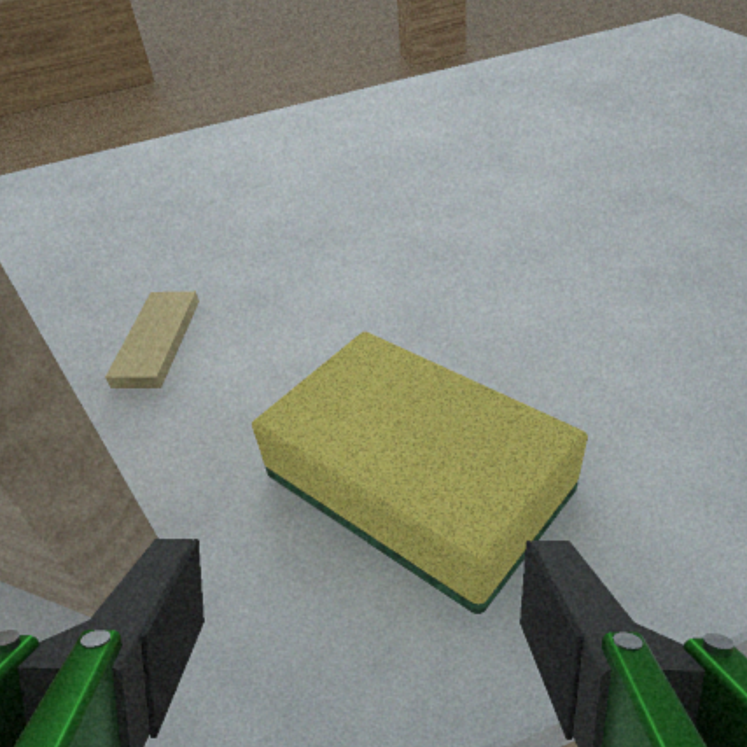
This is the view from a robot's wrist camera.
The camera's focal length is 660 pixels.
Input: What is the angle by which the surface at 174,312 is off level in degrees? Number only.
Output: 1
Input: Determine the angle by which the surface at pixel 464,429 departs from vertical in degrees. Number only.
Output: 90
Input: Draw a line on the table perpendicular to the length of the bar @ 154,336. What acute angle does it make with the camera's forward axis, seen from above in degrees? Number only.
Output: 85
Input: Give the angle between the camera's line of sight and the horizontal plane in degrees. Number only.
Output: 42
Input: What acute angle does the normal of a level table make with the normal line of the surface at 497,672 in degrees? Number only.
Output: 0
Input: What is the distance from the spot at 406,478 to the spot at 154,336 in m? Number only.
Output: 0.177
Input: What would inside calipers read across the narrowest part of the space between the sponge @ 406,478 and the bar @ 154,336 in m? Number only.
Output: 0.082
